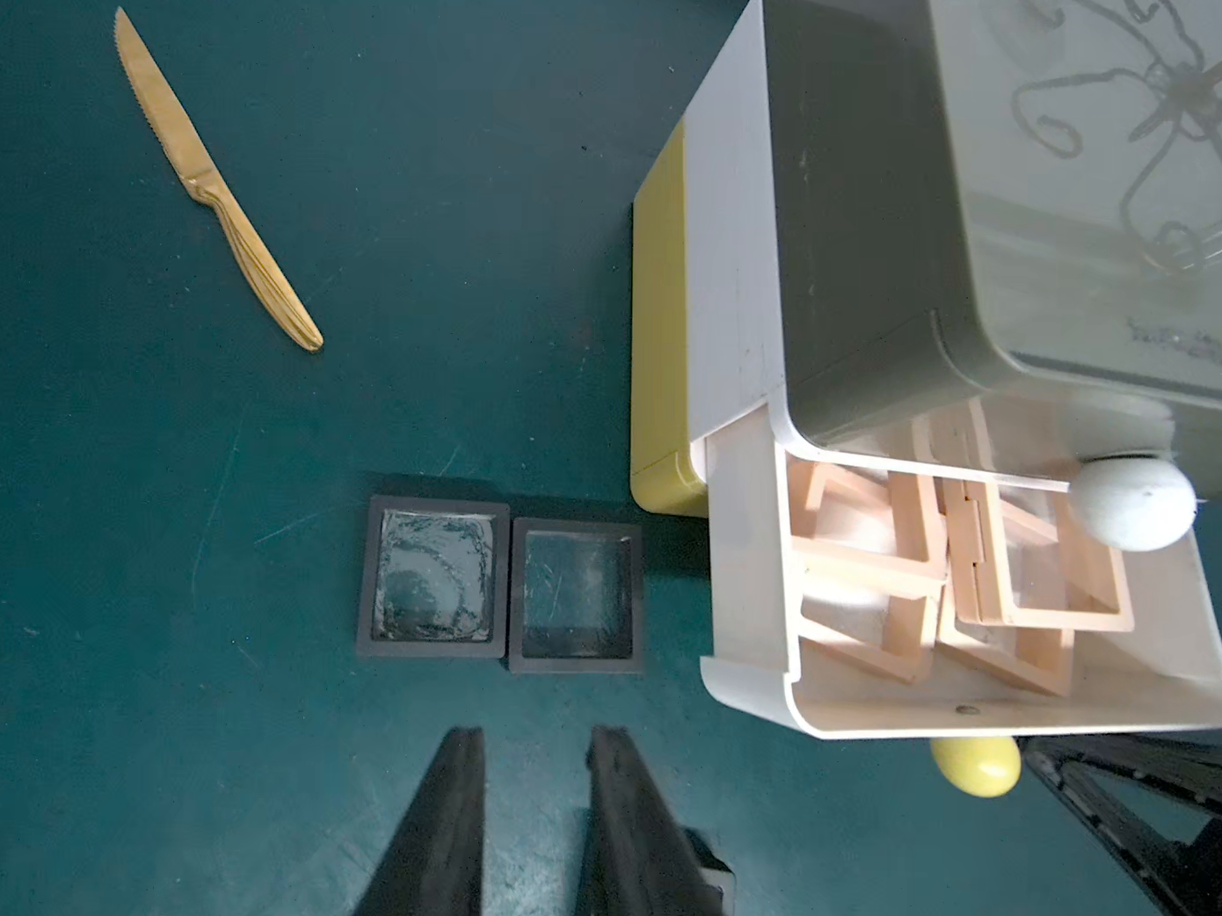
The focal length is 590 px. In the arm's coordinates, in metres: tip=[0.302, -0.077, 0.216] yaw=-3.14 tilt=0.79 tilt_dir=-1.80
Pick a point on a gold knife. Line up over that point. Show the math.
Gold knife: at (159, 105)
Spot straight below the gripper: (448, 675)
Error right in the image ≈ -0.169 m
Error up in the image ≈ 0.275 m
Image right, in the arm's axes = (cos(yaw), sin(yaw)) = (cos(-3.14), sin(-3.14)) = (-1.000, -0.002)
Image up, in the arm's axes = (-sin(yaw), cos(yaw)) = (0.002, -1.000)
Move = error right × image right + error up × image up = -0.169 × (-1.000, -0.002) + 0.275 × (0.002, -1.000) = (0.170, -0.275) m
New position = tip + move = (0.302, -0.077) + (0.170, -0.275) = (0.472, -0.352) m
Distance to move = √(0.170² + (-0.275)²) = 0.323 m
Lined up before moving (within 0.02 m)? 0.323 ≥ 0.02, so no
